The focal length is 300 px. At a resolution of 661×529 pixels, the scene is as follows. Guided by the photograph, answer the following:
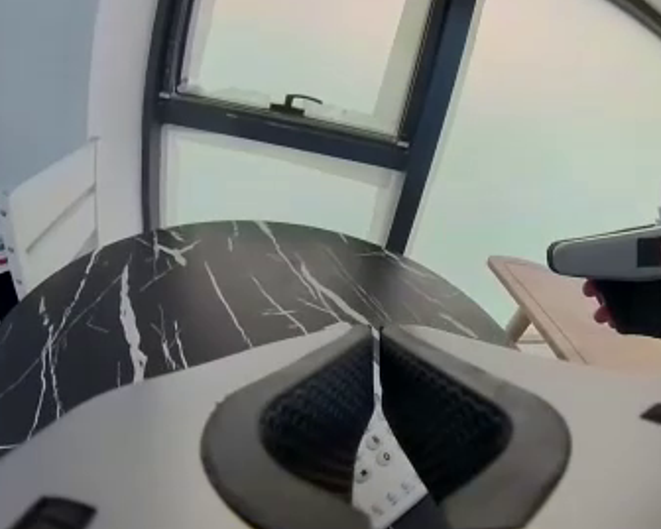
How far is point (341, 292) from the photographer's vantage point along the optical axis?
1.826 feet

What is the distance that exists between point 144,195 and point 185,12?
25.14 inches

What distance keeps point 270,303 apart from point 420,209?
2.418 ft

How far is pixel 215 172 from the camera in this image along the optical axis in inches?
40.09

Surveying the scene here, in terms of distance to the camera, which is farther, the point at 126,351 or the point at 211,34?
the point at 211,34

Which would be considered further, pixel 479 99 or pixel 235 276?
pixel 479 99

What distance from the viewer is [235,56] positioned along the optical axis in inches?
32.04

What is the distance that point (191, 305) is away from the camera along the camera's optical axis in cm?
46.3

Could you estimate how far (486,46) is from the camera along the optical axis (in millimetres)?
711

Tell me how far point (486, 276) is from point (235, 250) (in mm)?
1054

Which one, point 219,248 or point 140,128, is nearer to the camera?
point 219,248

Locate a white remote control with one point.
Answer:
[384,474]

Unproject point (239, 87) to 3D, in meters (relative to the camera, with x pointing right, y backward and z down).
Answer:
(-0.329, -0.873, -0.574)

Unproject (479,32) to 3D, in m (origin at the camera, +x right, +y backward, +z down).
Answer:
(0.477, -0.689, -0.743)

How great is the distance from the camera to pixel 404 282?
0.61 meters

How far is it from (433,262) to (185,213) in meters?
1.00

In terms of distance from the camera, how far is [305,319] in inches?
19.10

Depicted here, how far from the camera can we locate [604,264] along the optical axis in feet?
0.46
